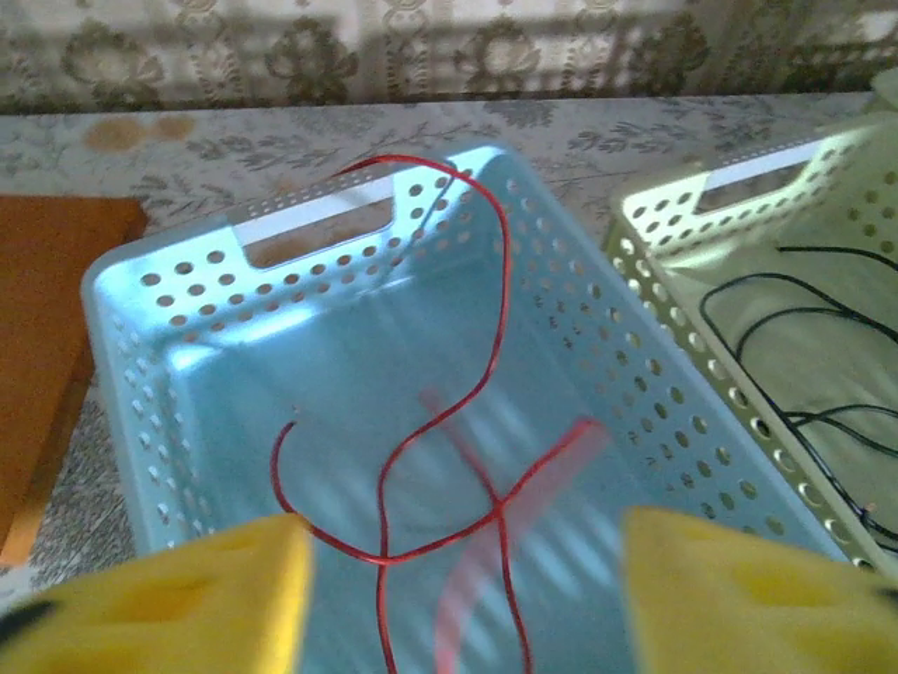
- Sweeping sideways from the photo's centre, which direction gets you to the edge without ever passing the orange-brown board near (51, 235), right or left?
- Right
- Counting pixel columns from the left edge, does the blue basket near (216, 340) come after the middle column?
- No
- If the photo were rotated a quarter turn counterclockwise, would the orange-brown board near (51, 235) end up nearer the top or bottom?
- Bottom
